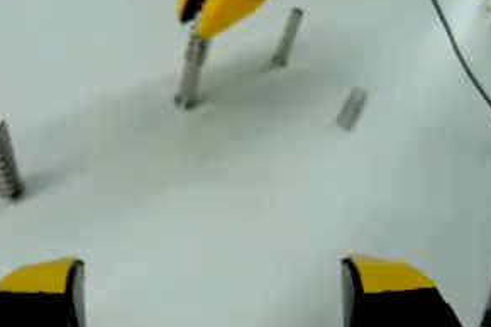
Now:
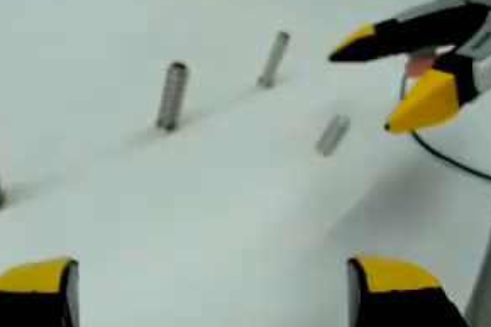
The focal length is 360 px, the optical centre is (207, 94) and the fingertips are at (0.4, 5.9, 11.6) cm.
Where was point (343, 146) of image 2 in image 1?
[362, 119]
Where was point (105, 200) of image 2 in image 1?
[127, 184]
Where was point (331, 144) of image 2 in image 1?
[350, 118]
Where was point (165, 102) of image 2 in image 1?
[183, 80]
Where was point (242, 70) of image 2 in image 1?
[256, 47]
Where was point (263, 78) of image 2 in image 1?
[277, 56]
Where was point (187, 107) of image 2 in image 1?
[203, 86]
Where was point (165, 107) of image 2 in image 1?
[183, 85]
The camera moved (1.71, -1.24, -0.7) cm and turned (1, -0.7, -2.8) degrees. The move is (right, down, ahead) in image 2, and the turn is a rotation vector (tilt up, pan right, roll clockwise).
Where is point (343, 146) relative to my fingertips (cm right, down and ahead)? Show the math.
In image 1: (362, 119)
Lens distortion: significant, but it mostly cancels in the depth
Without the rotation = (362, 119) rotated by (-1, 0.7, 2.8) degrees = (366, 133)
Parallax in x = 366 - 343 = 23 px
Pixels from centre = 366 - 207 = 159 px
Depth = (focal length * move right - pixels from centre * move ahead) / parallax = (360 * 1.71 - 159 * (-0.7)) / 23 = (615.6 - (-111.3)) / 23 = 726.9 / 23 = 31.6 cm
Right of the camera ≈ 12.7 cm
Down from the camera ≈ 4.8 cm
From the fingertips = (right, down, depth) - fingertips = (12.7, 4.8, 31.6) - (0.4, 5.9, 11.6) = (12.3, -1.1, 20.0) cm
Would closing now pinch that exact spot? no
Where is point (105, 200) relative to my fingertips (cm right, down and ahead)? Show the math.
In image 1: (127, 184)
Lens distortion: too large to triangulate
Depth by eye ≈ 21.2 cm
Right of the camera ≈ -6.4 cm
Down from the camera ≈ 6.6 cm
From the fingertips = (right, down, depth) - fingertips = (-6.4, 6.6, 21.2) - (0.4, 5.9, 11.6) = (-6.8, 0.7, 9.6) cm
Would closing now pinch that exact spot? no
